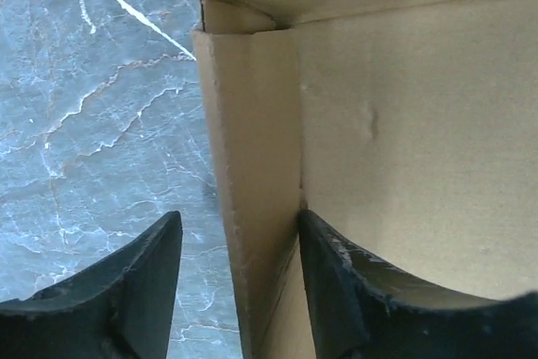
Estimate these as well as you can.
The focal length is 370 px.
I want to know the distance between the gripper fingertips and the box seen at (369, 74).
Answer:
74 mm
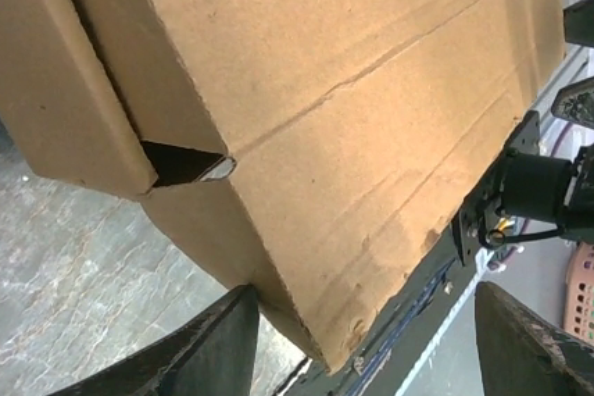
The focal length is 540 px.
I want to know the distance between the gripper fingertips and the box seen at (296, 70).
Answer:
61 mm
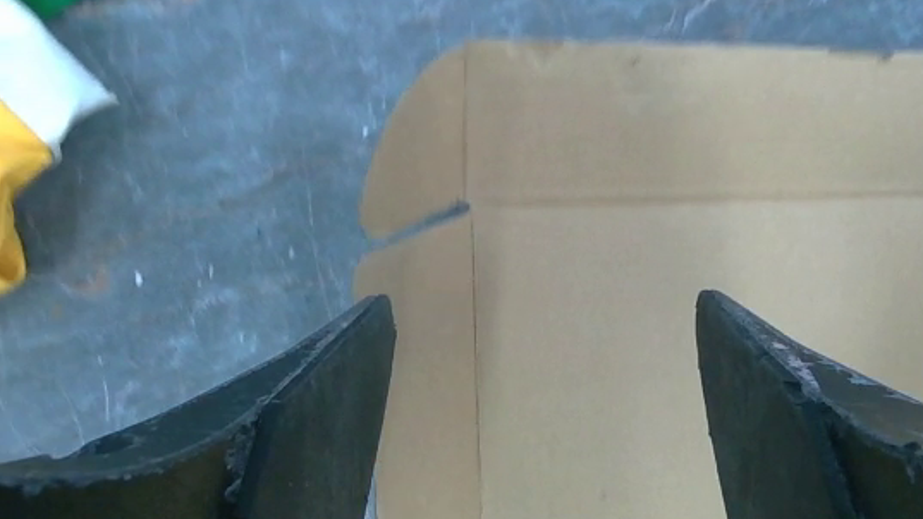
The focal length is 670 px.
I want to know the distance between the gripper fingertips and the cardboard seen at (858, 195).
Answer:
182 mm
